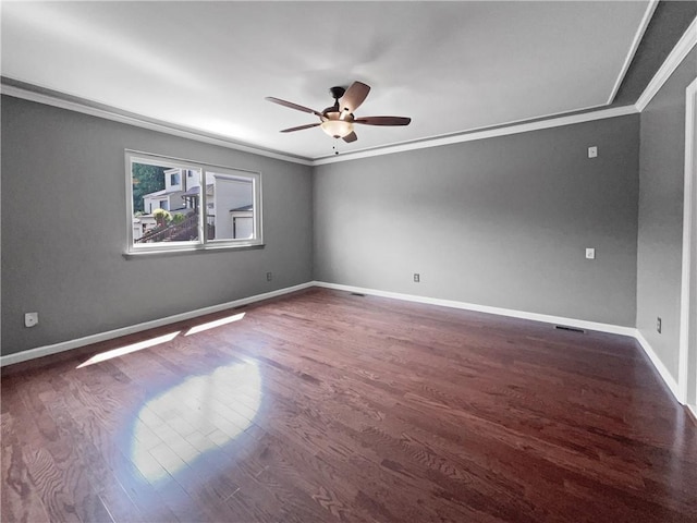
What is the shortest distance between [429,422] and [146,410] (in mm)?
1876

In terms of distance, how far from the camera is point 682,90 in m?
2.09

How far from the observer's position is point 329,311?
4297 mm

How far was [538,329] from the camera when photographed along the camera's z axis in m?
3.46

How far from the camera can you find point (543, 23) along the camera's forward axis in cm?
185

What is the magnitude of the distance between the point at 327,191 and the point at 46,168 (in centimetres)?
379

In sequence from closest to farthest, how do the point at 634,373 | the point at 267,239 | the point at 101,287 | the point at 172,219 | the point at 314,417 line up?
the point at 314,417 → the point at 634,373 → the point at 101,287 → the point at 172,219 → the point at 267,239

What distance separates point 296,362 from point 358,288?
2.81 meters

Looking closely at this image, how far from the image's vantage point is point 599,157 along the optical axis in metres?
3.31

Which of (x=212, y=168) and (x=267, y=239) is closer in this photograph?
(x=212, y=168)

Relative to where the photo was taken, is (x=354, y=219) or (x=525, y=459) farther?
(x=354, y=219)

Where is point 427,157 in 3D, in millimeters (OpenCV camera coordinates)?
(1205, -1587, 4531)

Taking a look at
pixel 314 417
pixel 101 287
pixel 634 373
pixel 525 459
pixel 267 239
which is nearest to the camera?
pixel 525 459

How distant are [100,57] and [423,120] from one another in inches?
120

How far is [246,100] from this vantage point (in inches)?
115

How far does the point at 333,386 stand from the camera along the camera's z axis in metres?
2.29

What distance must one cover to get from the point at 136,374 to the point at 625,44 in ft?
14.5

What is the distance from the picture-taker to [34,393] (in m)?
2.19

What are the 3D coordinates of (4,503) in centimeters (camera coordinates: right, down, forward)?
(-152, 107, 131)

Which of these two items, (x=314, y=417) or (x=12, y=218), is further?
(x=12, y=218)

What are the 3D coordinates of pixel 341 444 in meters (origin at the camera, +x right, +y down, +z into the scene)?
(-0.04, 1.03, 1.68)

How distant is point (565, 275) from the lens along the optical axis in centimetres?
358

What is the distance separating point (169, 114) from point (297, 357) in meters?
2.99
